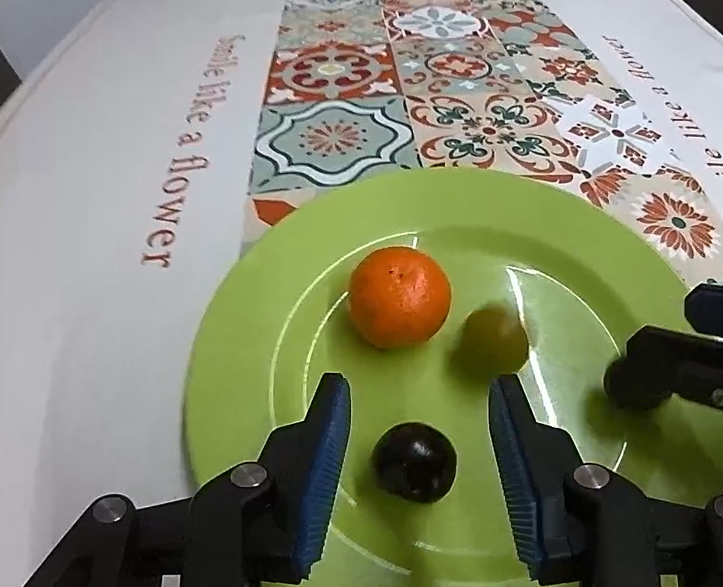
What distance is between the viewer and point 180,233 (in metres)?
0.24

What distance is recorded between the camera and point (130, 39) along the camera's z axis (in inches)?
16.07

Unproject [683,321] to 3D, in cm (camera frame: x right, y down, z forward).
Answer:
(14.1, 1.4, 17.6)

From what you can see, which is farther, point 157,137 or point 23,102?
point 23,102

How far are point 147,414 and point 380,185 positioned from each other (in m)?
0.15

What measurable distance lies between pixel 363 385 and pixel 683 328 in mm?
140

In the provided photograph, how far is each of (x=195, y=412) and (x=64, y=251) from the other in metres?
0.15

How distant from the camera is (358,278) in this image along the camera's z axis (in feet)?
0.58

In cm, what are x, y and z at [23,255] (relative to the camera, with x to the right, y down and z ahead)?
(-20.8, -1.9, 23.8)

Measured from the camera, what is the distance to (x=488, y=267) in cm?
21.2

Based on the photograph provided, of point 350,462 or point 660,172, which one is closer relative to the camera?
point 350,462

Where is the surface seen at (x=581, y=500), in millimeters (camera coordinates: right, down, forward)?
(37, 37, 71)

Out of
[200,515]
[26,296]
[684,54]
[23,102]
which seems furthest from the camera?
[684,54]

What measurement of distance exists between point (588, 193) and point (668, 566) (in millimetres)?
228

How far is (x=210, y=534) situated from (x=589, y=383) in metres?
0.16

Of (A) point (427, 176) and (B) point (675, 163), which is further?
(B) point (675, 163)

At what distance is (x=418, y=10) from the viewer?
0.41m

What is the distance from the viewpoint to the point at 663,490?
140mm

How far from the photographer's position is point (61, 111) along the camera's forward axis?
33.2 centimetres

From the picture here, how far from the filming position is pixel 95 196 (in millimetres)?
263

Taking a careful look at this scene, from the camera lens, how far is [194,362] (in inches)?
6.75

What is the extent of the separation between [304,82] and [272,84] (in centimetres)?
2.4

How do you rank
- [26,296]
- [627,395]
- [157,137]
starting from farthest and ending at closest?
[157,137] → [26,296] → [627,395]
